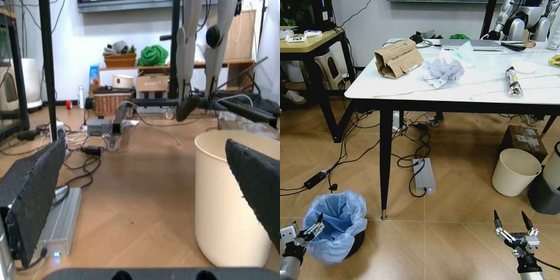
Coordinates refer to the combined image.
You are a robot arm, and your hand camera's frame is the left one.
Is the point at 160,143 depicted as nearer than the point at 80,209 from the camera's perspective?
No

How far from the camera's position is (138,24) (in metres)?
2.48

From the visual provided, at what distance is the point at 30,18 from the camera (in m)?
2.44

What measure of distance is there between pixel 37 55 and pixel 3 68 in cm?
74.7

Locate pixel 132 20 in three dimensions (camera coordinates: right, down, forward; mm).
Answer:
(-103, -1174, 2461)

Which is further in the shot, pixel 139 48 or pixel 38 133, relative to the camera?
pixel 139 48

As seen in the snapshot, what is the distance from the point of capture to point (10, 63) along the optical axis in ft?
6.50

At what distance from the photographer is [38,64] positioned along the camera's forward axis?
8.422 ft

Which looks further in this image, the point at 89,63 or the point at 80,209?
the point at 89,63

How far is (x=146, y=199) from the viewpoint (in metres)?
0.81

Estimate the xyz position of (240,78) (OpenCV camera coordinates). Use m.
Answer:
(1.212, -0.556, 2.359)

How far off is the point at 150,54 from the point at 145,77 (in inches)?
11.24

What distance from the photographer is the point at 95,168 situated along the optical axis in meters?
1.04

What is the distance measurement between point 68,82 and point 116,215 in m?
2.28

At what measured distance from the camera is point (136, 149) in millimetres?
1279

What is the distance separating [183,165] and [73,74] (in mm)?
2091

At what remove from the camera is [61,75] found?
2609 millimetres

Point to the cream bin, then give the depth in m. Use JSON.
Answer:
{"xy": [238, 199], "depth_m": 0.450}
